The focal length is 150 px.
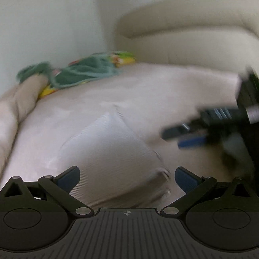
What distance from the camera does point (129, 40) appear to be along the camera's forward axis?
1265 millimetres

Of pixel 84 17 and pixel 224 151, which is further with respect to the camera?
pixel 84 17

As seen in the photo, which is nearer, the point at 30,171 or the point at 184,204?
the point at 184,204

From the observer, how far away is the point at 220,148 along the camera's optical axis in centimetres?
25.1

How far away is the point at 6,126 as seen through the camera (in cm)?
44.1

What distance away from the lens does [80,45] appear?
187.2 centimetres

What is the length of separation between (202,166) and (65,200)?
229 mm

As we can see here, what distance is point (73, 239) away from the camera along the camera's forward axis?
4.3 cm

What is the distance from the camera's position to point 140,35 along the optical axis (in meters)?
1.113

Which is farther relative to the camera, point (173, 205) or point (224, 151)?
point (224, 151)

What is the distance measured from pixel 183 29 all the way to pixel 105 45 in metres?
1.590

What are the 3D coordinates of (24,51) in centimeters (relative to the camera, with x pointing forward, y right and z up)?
(153.5, -150.4, 112.8)

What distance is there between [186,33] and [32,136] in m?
0.998

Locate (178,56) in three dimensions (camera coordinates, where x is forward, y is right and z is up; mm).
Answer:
(896, 330, 494)

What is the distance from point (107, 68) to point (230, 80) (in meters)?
0.813

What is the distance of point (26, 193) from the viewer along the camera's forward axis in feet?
0.206

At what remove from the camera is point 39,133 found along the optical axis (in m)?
0.478
